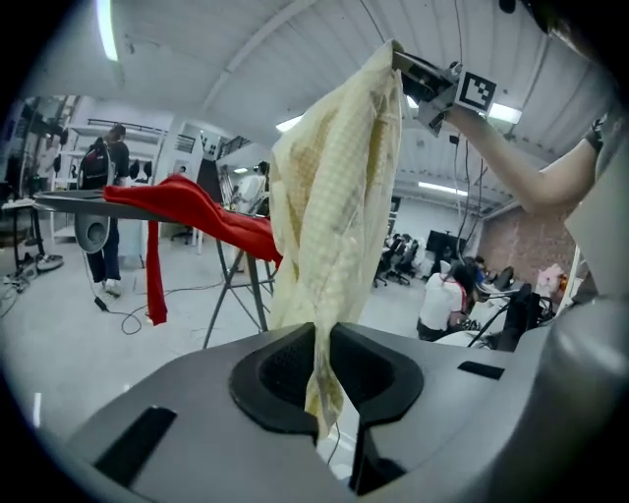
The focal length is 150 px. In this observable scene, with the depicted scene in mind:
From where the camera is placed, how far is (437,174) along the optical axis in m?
2.80

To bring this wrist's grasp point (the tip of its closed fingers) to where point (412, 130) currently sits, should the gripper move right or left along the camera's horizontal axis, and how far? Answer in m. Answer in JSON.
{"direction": "right", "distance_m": 1.382}

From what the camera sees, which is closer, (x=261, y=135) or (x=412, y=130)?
(x=412, y=130)

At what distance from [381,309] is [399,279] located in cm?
212.8

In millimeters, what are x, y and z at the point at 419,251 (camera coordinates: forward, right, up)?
(3080, 2300, -10)

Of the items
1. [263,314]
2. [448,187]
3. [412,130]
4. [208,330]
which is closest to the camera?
[263,314]

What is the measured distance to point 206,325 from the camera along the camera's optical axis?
913 millimetres

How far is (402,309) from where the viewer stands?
202.2 cm

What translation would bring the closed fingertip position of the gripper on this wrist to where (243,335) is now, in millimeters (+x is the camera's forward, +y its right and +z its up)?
(851, -580, -586)

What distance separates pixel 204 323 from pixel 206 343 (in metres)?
0.34

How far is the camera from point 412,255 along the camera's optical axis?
3172 mm

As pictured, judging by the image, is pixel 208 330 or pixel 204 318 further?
pixel 204 318

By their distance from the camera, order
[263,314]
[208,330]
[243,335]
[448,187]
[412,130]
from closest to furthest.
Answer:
[263,314] < [208,330] < [243,335] < [412,130] < [448,187]

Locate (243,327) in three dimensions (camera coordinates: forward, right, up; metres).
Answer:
(1.039, -0.609, -0.617)

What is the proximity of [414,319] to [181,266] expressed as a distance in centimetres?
324.9

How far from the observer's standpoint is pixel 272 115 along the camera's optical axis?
89.75 inches

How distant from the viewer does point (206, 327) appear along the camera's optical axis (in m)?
0.89

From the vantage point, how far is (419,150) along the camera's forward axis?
2287 mm

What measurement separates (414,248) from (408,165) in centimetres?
201.7

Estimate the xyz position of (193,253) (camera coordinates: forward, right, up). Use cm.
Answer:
(202.8, -208.1, -5.6)

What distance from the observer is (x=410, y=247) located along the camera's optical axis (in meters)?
3.21

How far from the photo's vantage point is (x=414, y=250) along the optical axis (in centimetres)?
313.7

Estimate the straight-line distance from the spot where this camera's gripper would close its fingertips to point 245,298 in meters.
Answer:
1.59

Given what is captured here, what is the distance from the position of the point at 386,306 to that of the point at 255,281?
7.209 ft

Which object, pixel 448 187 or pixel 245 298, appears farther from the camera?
pixel 448 187

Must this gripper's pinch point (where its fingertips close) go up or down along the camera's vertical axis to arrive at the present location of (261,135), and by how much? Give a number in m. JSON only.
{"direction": "up", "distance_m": 2.970}

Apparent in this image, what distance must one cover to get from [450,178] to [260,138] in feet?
15.70
